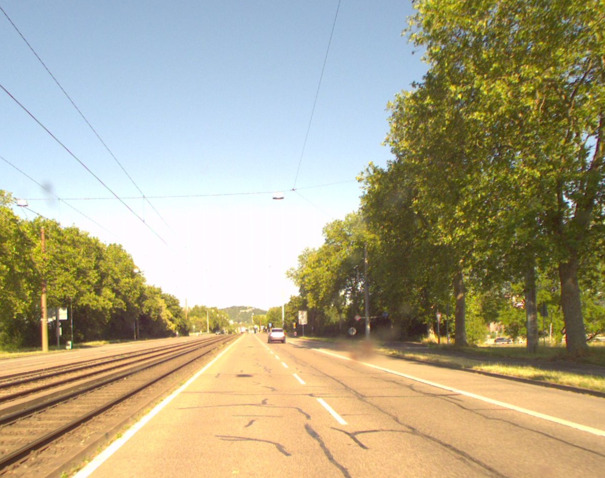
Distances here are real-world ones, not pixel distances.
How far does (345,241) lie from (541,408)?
216ft

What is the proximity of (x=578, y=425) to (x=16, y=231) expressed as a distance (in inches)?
1701

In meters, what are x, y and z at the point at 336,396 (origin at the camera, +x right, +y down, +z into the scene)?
(0.73, 3.49, 10.75)

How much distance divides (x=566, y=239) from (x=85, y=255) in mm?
59148

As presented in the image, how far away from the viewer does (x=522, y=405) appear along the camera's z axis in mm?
9703

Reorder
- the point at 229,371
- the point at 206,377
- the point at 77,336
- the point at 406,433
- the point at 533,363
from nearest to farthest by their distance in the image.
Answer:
1. the point at 406,433
2. the point at 206,377
3. the point at 229,371
4. the point at 533,363
5. the point at 77,336

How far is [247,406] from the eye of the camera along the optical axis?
30.2 feet

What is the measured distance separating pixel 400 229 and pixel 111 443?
3150cm

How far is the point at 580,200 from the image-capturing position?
18699 millimetres

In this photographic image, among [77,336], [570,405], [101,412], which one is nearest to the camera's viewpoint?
[101,412]

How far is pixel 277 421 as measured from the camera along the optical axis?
7.77m

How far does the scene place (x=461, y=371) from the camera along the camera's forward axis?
56.3ft

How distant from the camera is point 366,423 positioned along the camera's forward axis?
7.72 metres

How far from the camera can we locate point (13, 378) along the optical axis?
1559 centimetres

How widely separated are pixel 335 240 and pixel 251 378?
195 ft

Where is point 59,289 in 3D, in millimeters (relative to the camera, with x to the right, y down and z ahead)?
(-30944, 6148, 58558)

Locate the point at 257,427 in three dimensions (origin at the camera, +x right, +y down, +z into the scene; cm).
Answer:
(-72, 288, 723)

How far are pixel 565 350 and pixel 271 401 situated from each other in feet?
48.5

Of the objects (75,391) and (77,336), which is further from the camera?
(77,336)

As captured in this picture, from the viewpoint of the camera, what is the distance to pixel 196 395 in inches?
414

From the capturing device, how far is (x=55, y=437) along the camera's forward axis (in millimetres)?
6704

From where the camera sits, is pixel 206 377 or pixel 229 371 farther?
pixel 229 371

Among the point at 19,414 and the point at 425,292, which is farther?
the point at 425,292
